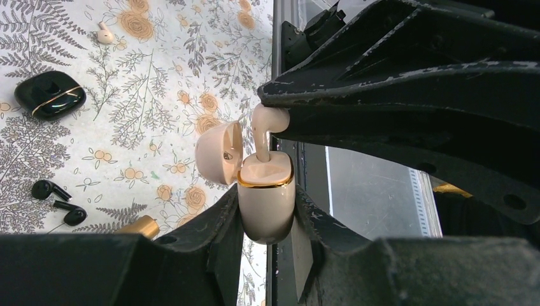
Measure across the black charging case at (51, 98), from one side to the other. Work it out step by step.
Real size ≈ 4.5 cm
Opposite edges: (39, 74), (61, 117)
Size in the image = √((61 - 39)² + (117 - 74)²) = 48 px
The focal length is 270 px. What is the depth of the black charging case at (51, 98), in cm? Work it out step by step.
Depth = focal length · real size / size in the image = 270 · 4.5 / 48 = 25.3 cm
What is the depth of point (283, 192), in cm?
10.0
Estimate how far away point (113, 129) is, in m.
0.314
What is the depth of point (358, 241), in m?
0.073
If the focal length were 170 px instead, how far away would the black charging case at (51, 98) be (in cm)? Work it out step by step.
Depth = focal length · real size / size in the image = 170 · 4.5 / 48 = 15.9 cm
